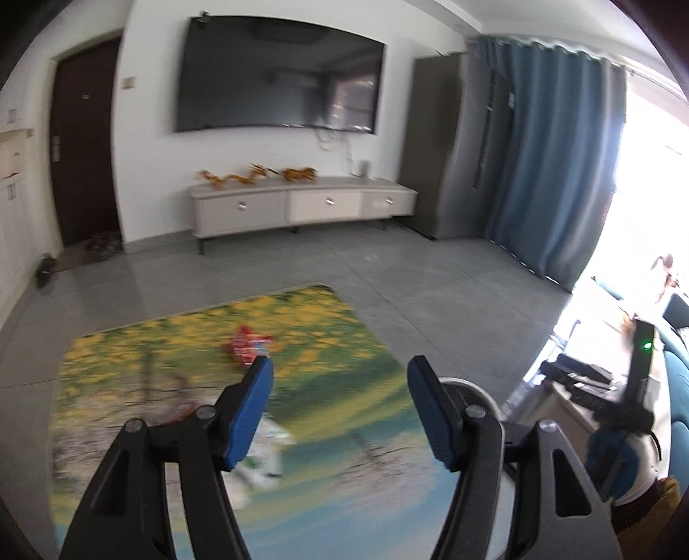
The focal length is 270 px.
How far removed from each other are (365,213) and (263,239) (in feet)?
2.713

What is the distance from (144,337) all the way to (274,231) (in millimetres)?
1709

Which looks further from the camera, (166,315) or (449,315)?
(449,315)

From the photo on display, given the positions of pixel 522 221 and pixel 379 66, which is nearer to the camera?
pixel 379 66

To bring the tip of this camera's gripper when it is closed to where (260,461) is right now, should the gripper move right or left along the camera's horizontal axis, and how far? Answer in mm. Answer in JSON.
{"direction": "left", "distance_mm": 87}

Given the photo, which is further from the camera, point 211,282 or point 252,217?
point 252,217

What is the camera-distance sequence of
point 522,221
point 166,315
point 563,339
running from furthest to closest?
point 522,221
point 563,339
point 166,315

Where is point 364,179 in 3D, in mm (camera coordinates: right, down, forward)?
(200, -954, 2128)

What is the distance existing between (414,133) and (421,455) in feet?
8.073

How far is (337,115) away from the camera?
1.709 metres

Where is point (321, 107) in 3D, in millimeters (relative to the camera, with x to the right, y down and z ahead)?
(-149, -1354, 1616)

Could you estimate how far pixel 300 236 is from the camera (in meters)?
1.938

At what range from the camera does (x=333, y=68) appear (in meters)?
1.455

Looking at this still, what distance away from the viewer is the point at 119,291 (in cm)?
113.7

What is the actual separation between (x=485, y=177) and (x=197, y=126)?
241.7cm

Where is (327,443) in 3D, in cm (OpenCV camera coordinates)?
(-1.6, 18.3, 27.9)

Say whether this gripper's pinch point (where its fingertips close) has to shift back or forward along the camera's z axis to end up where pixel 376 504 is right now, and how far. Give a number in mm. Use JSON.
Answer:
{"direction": "forward", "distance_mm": 86}

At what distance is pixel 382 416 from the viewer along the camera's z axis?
31.7 centimetres

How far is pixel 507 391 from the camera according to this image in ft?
2.976

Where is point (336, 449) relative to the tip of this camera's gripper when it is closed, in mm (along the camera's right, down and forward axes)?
(-5, 153, 144)

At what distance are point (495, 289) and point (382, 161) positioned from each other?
1.485 meters

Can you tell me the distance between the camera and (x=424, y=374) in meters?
0.095

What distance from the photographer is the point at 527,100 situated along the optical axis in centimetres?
150.8

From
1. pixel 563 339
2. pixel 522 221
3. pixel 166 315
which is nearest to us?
pixel 166 315

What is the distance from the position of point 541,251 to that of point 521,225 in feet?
1.120

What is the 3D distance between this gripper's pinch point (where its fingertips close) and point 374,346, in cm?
30.7

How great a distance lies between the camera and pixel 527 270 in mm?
2022
